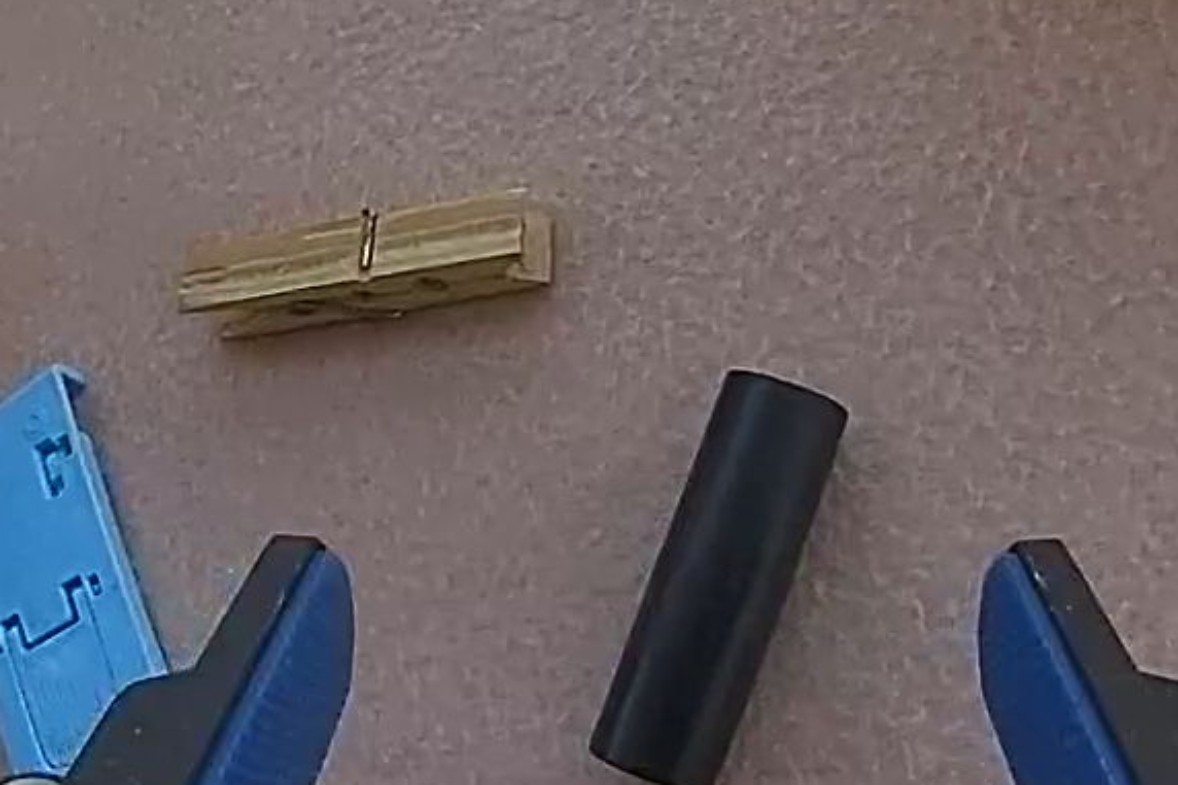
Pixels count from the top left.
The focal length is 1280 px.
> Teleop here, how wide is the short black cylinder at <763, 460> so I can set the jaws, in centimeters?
~1.6cm
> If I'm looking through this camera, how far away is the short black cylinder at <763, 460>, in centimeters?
~15.4cm
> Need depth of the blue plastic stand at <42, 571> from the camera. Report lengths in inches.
~7.5in
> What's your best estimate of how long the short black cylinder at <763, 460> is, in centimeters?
~5.2cm
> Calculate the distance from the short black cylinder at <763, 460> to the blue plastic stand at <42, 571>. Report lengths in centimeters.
~12.4cm
